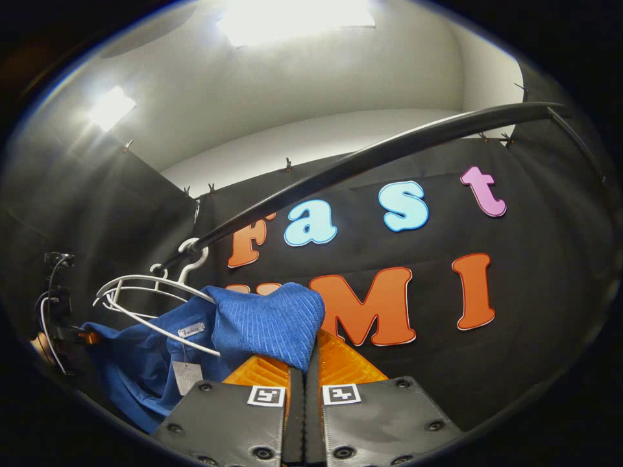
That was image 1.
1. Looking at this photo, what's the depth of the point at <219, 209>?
1.204 meters
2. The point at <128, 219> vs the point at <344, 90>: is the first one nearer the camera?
Yep
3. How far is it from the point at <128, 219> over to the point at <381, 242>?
1.180 meters
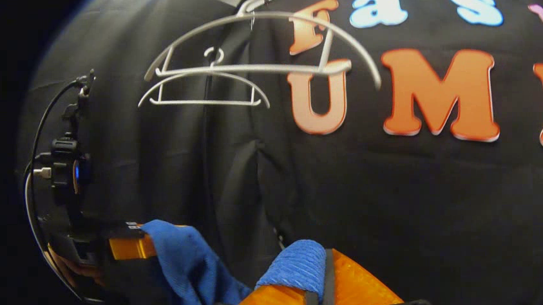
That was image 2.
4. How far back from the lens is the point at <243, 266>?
1.007 meters
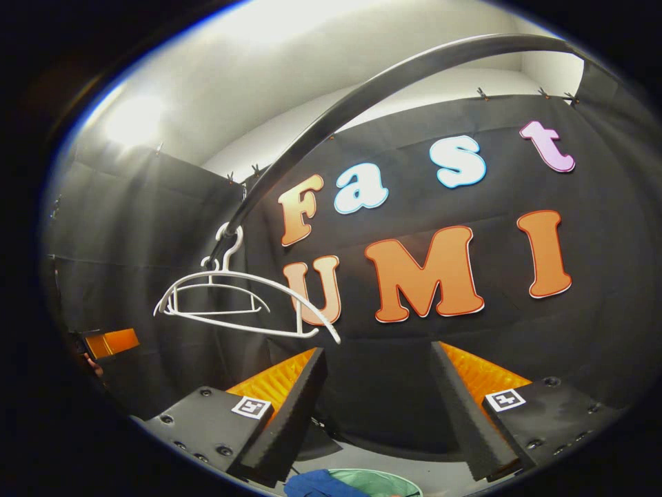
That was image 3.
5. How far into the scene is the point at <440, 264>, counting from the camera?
0.602 meters
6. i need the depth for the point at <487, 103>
0.622 meters
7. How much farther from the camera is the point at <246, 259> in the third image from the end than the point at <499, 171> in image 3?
0.372 meters
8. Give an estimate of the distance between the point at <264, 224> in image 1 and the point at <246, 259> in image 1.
0.218 meters
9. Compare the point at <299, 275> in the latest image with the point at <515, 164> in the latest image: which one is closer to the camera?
The point at <515, 164> in the latest image
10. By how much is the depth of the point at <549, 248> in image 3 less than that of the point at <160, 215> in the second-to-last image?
0.362 meters
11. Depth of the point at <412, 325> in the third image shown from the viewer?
0.627 meters
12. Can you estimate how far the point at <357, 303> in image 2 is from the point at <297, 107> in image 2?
0.841 meters
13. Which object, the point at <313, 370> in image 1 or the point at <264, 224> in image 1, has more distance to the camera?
The point at <264, 224> in image 1
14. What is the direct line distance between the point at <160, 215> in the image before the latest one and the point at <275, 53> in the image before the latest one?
1.001 meters
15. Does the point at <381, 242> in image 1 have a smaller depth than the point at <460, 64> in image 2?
Nope
